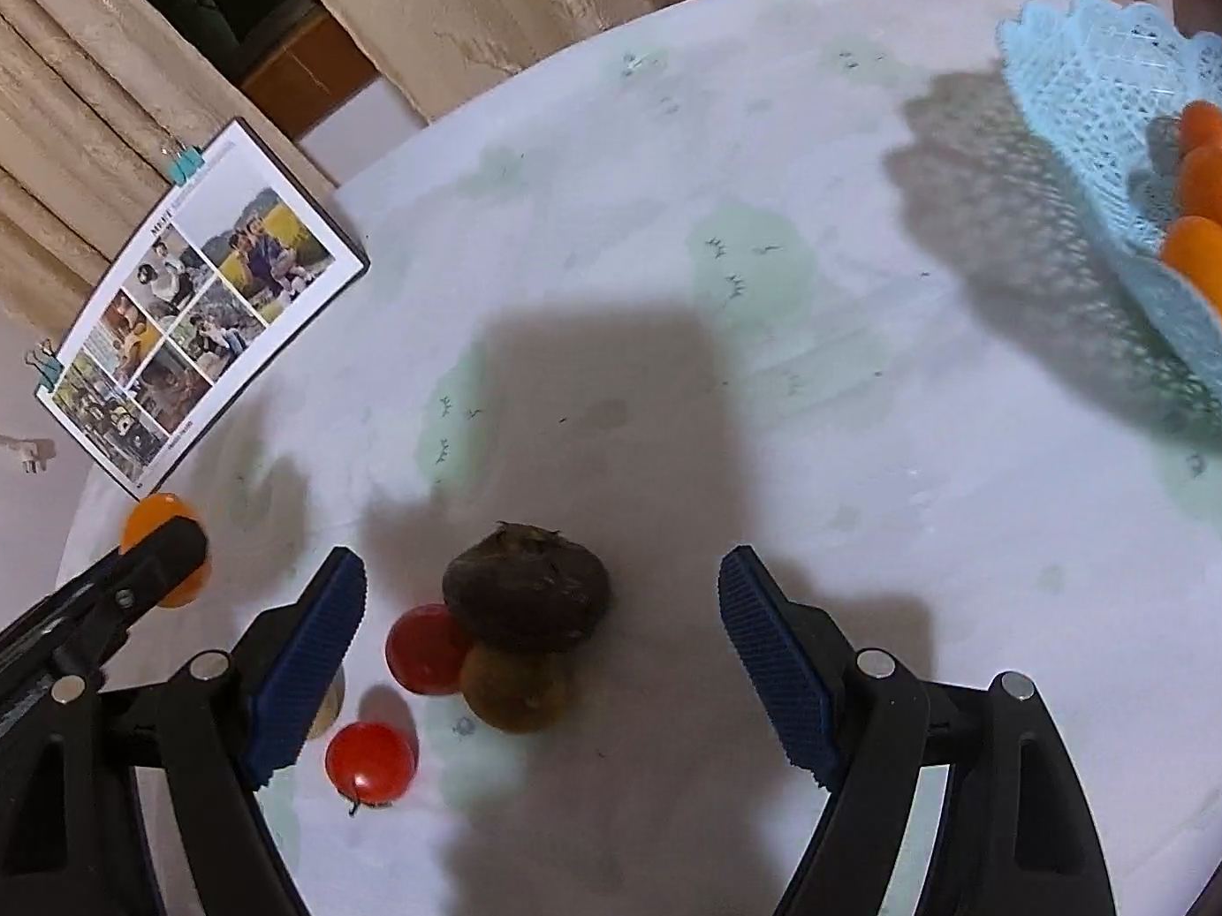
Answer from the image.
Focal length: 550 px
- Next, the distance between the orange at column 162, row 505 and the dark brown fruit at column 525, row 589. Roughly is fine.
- 0.13 m
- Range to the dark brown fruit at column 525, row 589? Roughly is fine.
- 0.12 m
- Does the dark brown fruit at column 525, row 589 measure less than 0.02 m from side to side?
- no
